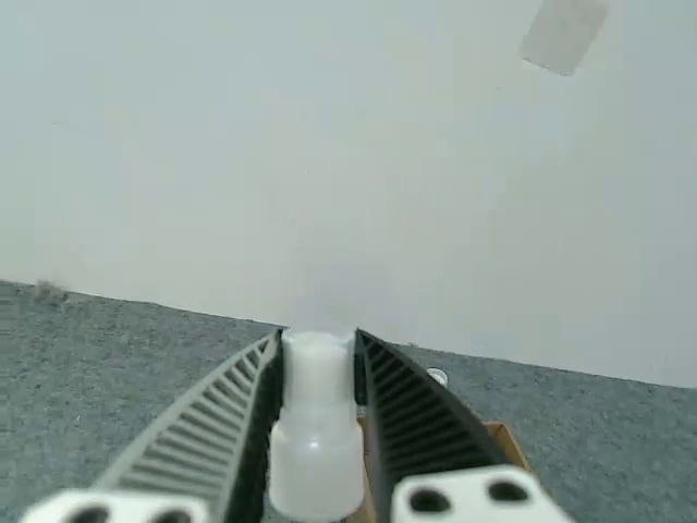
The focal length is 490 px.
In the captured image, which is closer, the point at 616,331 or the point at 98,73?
the point at 98,73

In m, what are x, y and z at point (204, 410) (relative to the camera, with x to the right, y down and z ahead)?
(-0.027, 0.027, 0.093)

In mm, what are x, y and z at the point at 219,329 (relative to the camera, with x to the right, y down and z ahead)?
(-125, 63, 487)

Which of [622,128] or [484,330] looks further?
[484,330]

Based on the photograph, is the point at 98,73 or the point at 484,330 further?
the point at 484,330

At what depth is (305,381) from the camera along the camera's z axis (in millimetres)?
124

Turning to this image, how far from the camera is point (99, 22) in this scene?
14.95 inches

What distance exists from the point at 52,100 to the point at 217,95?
14.3cm

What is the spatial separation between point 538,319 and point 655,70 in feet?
0.89

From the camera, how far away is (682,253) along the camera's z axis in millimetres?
499

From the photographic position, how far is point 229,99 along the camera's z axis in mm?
413

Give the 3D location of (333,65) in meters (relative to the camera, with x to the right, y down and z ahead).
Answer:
(-0.010, -0.160, 0.396)

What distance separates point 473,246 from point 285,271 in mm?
191

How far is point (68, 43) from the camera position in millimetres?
391

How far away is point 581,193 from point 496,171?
3.37 inches

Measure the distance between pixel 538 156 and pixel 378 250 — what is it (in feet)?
0.56

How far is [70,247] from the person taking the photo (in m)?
0.49

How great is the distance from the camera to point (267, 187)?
17.95 inches

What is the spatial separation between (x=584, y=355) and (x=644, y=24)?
1.208 feet

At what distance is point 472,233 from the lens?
18.92 inches

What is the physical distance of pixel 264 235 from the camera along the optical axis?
0.48 meters
